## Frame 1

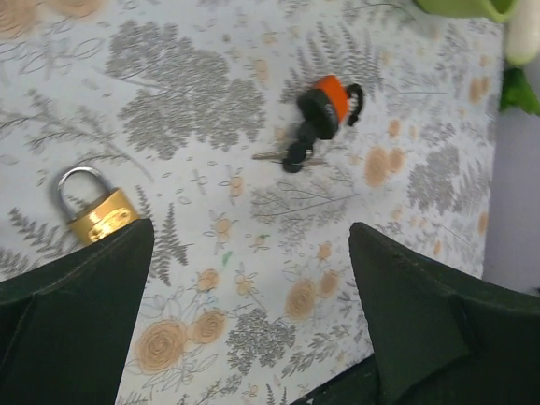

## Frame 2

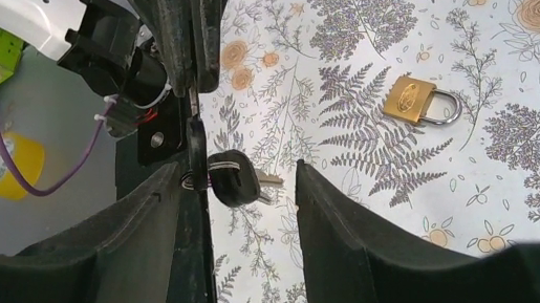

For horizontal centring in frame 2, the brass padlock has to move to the left.
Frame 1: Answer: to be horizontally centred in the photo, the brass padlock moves right.
